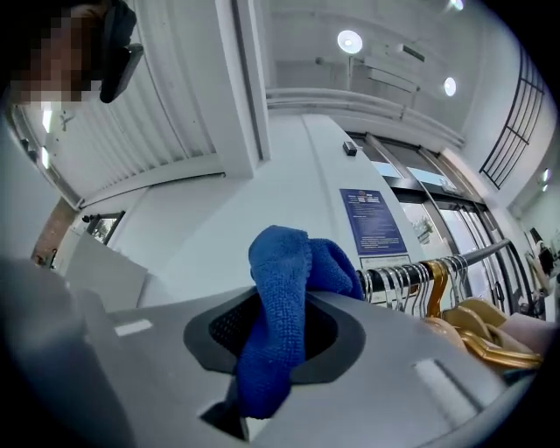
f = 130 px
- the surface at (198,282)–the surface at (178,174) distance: 42.3in.
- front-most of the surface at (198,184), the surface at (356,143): The surface at (198,184).
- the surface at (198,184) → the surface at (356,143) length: 114.0in.
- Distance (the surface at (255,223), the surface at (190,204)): 22.0in.
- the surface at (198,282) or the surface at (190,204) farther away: The surface at (190,204).
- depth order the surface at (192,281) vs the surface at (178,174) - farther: The surface at (178,174).
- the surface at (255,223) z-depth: 28.2in.
